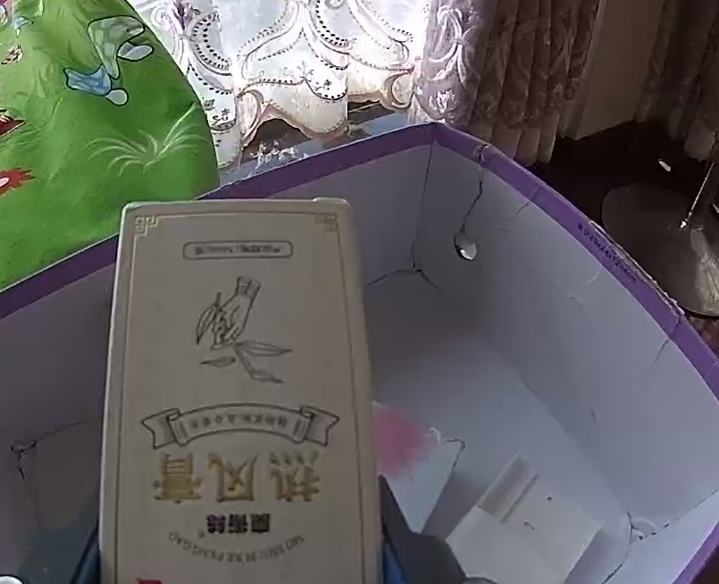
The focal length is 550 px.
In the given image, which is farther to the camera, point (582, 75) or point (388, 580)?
point (582, 75)

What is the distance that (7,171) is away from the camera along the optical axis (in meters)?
0.279

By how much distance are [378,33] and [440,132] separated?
842mm

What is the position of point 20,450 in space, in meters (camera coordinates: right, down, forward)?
(-0.192, 0.090, 0.263)

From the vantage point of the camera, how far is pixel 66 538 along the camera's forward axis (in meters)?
0.080

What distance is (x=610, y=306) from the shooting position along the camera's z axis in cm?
25.0

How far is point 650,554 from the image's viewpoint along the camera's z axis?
23.0 centimetres

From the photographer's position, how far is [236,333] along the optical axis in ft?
0.338

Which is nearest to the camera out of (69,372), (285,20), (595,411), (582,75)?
(69,372)

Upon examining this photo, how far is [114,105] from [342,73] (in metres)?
0.745

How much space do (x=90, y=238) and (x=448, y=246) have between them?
0.213 meters

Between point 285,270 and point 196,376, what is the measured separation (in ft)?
0.093

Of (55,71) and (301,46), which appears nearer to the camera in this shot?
(55,71)

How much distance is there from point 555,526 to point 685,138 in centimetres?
147.8

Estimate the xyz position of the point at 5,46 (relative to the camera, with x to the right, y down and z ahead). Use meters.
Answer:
(-0.343, -0.265, 0.438)

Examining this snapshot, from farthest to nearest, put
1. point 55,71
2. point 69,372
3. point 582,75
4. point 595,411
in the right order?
point 582,75 > point 55,71 > point 595,411 > point 69,372

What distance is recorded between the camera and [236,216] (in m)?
0.115

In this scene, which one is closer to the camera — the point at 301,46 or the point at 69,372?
the point at 69,372

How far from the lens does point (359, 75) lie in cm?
107.4

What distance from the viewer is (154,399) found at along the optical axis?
0.094m

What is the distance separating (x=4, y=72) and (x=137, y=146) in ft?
0.819

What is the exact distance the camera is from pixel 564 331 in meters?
0.285

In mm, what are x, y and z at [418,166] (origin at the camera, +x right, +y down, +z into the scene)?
(36, -72, 313)
